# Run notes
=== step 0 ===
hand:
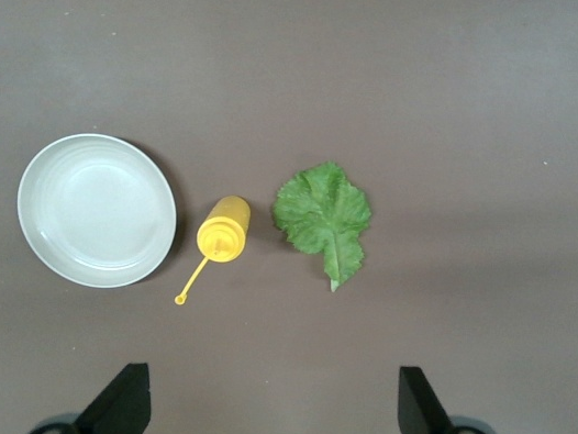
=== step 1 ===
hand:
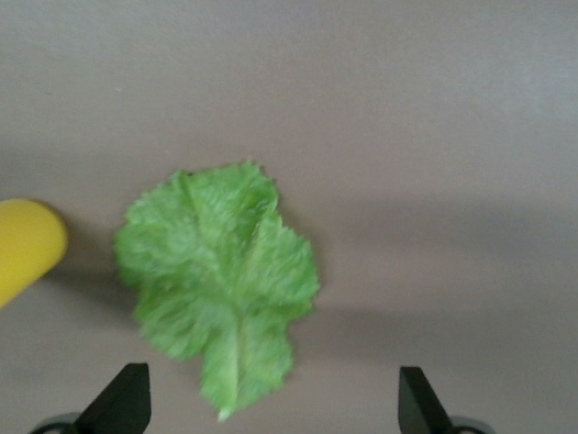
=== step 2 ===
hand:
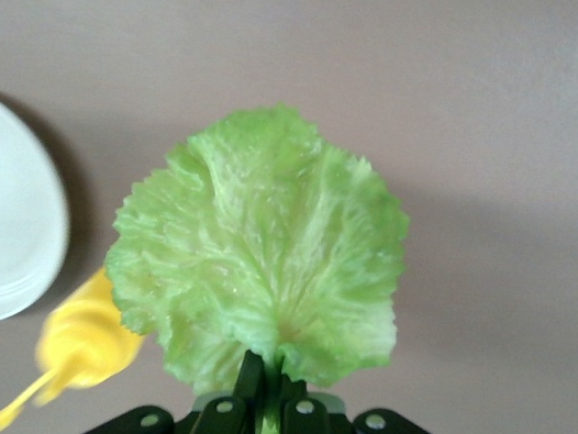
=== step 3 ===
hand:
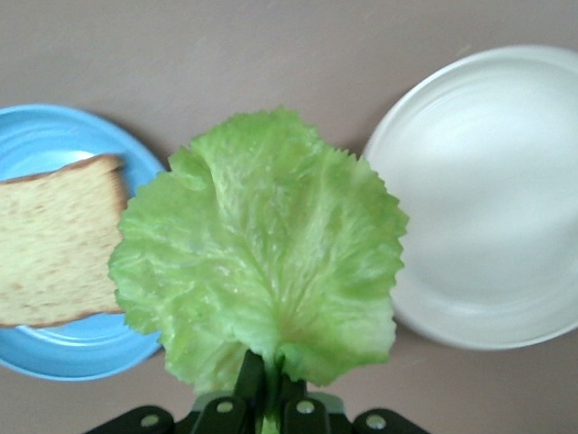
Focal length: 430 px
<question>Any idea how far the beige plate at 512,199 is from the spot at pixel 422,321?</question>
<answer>11.0 centimetres</answer>
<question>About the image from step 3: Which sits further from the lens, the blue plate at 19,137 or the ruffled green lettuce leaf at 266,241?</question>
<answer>the blue plate</answer>
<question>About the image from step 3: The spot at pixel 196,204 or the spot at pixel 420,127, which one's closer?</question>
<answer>the spot at pixel 196,204</answer>
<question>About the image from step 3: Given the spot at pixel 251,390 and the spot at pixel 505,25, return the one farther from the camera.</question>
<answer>the spot at pixel 505,25</answer>
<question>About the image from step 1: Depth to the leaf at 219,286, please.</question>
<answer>24.9 centimetres</answer>
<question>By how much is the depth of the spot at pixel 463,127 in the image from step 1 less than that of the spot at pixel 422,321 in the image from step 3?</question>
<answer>5.6 centimetres</answer>
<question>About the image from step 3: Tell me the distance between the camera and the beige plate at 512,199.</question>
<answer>29.8 centimetres</answer>
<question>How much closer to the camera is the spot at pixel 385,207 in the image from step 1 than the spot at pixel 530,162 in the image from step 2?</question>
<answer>4.1 centimetres</answer>
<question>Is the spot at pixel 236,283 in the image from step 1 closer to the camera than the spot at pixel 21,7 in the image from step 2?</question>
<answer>yes</answer>
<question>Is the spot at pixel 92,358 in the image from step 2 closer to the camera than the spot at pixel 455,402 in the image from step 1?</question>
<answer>yes</answer>
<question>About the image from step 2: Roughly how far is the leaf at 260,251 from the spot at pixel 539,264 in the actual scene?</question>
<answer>27.9 centimetres</answer>
